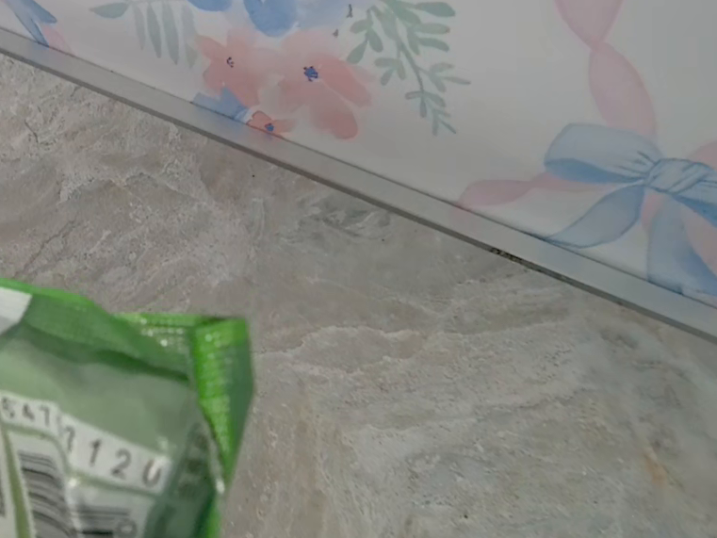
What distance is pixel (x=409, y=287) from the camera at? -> 51.9 centimetres
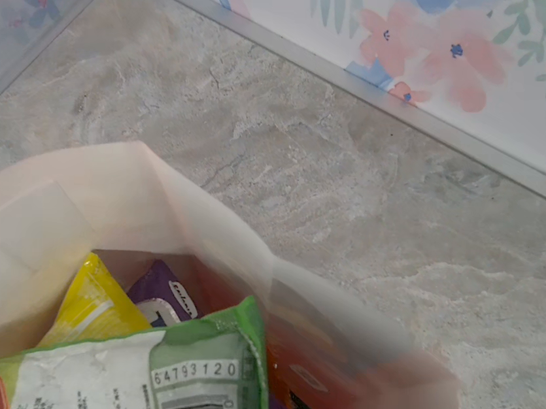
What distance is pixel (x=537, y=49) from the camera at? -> 42.1 centimetres
